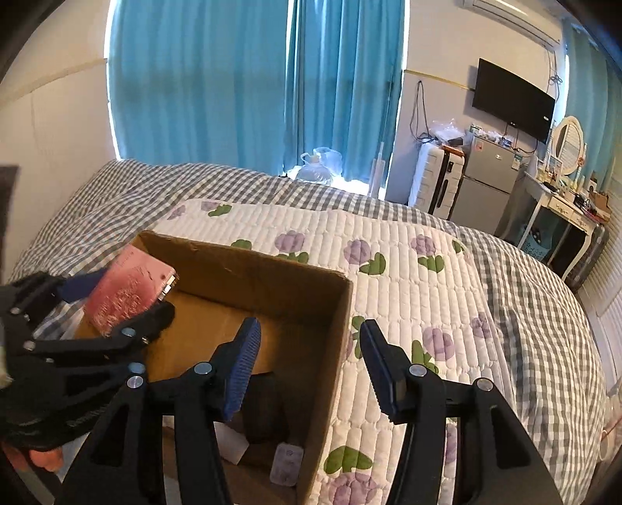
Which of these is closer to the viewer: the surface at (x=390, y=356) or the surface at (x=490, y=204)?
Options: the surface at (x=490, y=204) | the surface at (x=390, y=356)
the surface at (x=390, y=356)
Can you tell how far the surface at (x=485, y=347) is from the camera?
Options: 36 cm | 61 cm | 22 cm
22 cm
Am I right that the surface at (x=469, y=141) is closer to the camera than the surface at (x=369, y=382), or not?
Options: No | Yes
No
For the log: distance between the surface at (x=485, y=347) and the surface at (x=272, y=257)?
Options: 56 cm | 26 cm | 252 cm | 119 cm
26 cm
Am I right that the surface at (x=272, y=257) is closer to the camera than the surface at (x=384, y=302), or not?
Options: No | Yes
Yes
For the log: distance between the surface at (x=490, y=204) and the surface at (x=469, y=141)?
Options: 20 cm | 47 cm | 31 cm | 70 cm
47 cm
